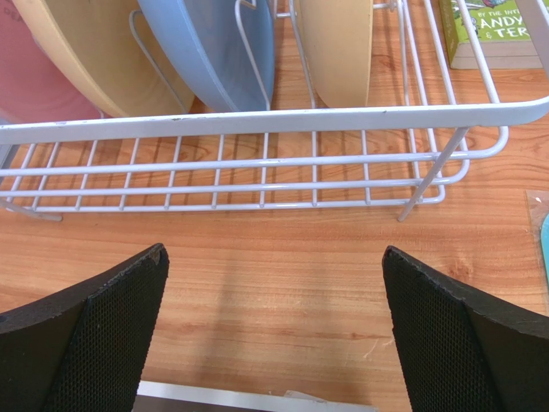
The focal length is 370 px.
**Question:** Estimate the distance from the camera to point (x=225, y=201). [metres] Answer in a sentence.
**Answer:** The depth is 0.250 metres.

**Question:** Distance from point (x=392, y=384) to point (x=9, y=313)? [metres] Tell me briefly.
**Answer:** approx 0.172 metres

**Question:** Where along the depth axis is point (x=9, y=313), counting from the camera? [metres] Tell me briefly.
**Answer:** 0.083 metres, roughly.

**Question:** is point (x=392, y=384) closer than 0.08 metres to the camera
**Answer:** No

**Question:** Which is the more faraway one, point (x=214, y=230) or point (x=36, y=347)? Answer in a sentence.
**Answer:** Point (x=214, y=230) is the farther one.

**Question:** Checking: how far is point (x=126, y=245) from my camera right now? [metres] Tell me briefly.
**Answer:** Estimated at 0.243 metres.

